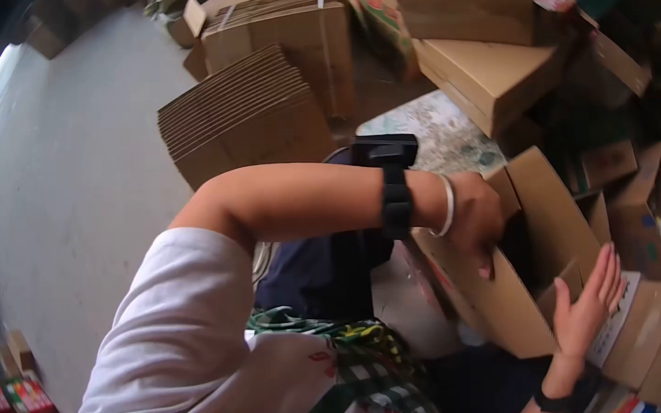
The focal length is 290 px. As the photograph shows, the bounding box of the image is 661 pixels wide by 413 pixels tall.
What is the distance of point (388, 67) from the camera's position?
0.816 metres

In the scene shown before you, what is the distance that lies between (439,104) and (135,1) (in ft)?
5.796

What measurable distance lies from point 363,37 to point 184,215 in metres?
0.822

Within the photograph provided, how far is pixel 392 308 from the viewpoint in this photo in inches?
31.20

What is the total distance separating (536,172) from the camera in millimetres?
284

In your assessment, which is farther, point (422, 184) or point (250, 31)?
point (250, 31)

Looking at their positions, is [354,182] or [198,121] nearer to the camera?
[354,182]

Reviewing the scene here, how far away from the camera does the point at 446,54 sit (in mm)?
467

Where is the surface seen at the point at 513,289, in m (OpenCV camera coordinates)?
(0.206, 0.101, 0.266)

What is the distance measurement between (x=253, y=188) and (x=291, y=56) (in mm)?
626

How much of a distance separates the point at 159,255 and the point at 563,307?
43.9 centimetres

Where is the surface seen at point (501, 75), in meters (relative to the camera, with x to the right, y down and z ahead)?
(0.316, -0.236, 0.416)

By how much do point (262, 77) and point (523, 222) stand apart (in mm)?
655

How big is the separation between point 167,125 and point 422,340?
0.962m

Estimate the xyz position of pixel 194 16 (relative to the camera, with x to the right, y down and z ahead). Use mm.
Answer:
(-471, -622, 723)

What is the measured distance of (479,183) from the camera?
0.890 feet

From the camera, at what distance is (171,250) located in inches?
7.54

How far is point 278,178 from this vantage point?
0.803ft

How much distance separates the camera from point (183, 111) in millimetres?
671

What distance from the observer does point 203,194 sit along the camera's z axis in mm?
237
